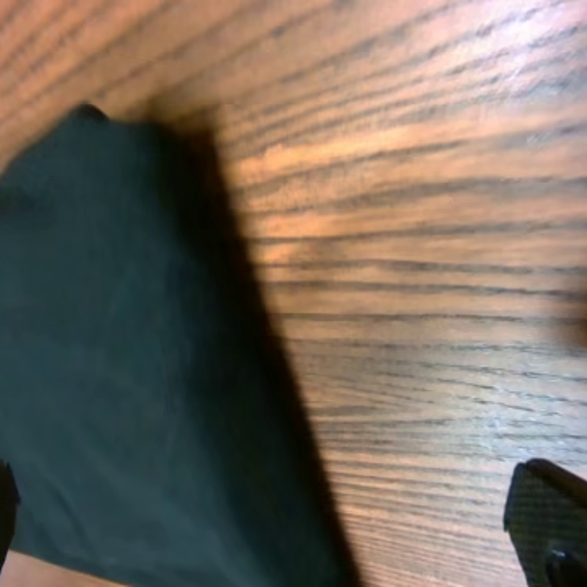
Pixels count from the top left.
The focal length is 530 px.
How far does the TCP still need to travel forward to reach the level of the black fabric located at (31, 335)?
9.5 centimeters

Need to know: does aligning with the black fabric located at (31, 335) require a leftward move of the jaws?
yes

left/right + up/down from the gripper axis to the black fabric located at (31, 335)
8.4 centimeters left, 2.3 centimeters down

